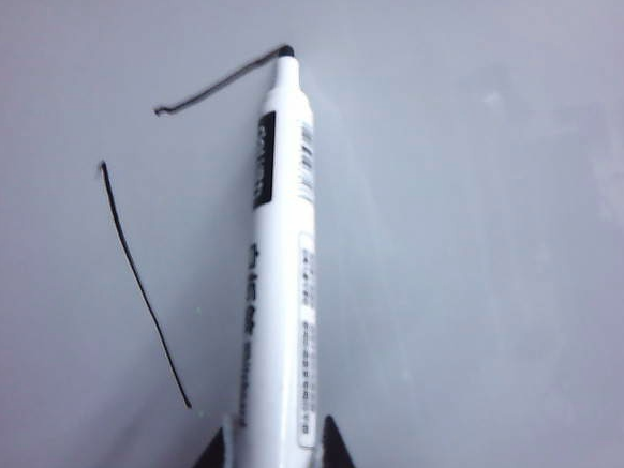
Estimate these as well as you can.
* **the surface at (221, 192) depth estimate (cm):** 21.3
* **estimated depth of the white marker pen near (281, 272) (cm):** 14.2
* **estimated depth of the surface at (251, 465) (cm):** 8.0
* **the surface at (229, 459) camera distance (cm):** 8.2
